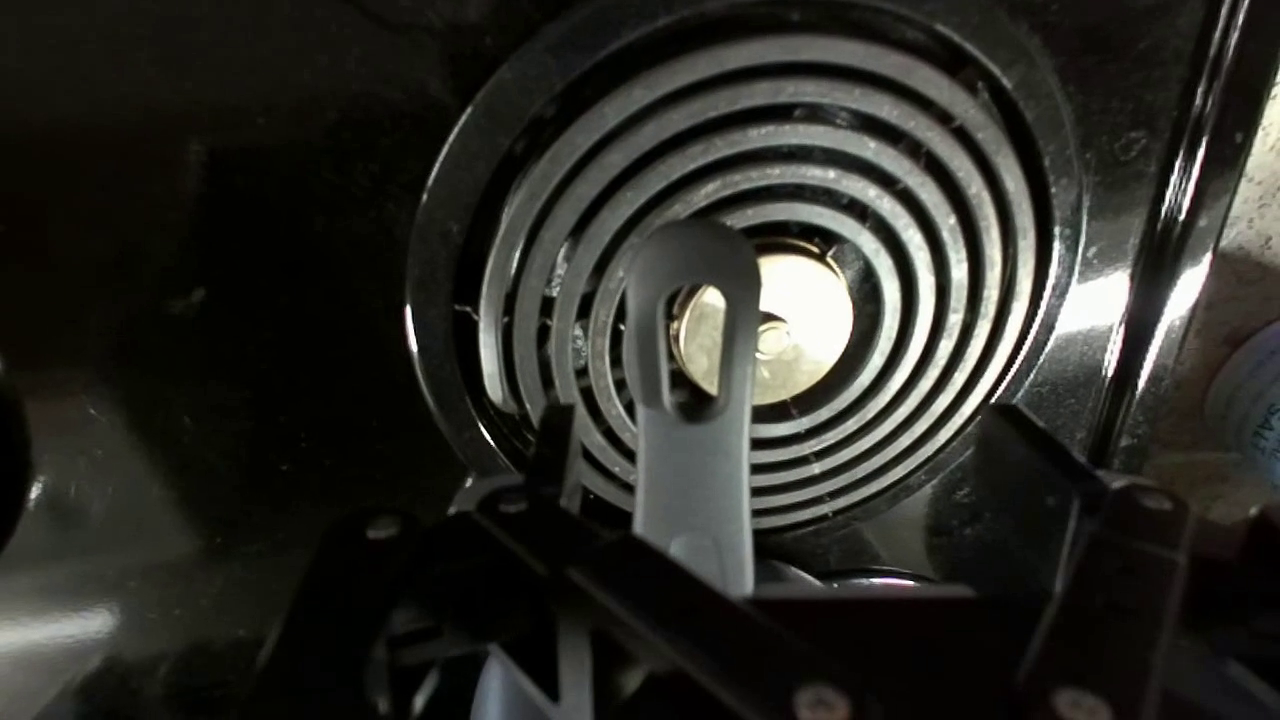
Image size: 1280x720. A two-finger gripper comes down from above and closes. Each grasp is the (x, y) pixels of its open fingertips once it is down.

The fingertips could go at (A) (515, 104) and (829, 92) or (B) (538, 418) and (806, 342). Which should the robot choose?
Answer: B

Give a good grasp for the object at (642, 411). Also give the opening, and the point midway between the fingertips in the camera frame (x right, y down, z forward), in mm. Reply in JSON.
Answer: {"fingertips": [[582, 385], [763, 362]], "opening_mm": 49, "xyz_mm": [8, 3, 196]}

